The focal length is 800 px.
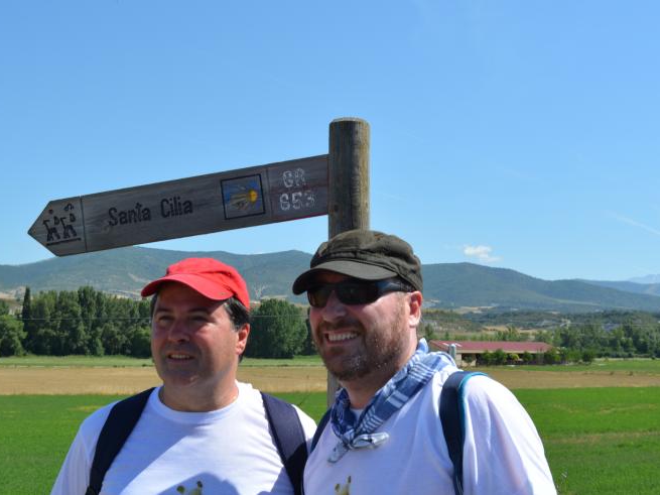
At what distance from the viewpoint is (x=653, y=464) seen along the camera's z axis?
1918 cm

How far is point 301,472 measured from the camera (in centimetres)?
268

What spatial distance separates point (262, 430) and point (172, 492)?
368 millimetres

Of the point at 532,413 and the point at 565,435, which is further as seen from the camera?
the point at 532,413

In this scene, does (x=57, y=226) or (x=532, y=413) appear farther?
(x=532, y=413)

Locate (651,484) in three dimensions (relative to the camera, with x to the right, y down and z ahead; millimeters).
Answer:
(6331, 4678, 16222)

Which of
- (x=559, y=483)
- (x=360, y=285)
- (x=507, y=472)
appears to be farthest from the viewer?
(x=559, y=483)

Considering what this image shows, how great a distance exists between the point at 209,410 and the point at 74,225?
1526 mm

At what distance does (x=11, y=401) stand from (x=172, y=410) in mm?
41575

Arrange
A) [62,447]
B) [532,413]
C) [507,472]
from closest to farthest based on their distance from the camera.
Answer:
[507,472]
[62,447]
[532,413]

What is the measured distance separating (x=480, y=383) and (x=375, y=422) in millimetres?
308

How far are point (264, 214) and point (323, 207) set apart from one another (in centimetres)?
29

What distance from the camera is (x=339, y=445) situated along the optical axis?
2231mm

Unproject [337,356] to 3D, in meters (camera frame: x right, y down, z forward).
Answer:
(0.02, 0.32, 2.34)

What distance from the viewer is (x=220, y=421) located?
8.82ft

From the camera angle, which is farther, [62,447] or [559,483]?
[62,447]

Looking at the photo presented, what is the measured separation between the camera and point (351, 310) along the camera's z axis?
2.34m

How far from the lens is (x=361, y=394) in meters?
2.33

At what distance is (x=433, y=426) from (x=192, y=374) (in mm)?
955

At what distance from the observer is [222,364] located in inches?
108

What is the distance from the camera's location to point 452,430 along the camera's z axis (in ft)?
6.58

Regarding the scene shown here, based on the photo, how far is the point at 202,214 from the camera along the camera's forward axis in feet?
12.1

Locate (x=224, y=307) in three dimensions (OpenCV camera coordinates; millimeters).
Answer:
(-377, 216, 2825)
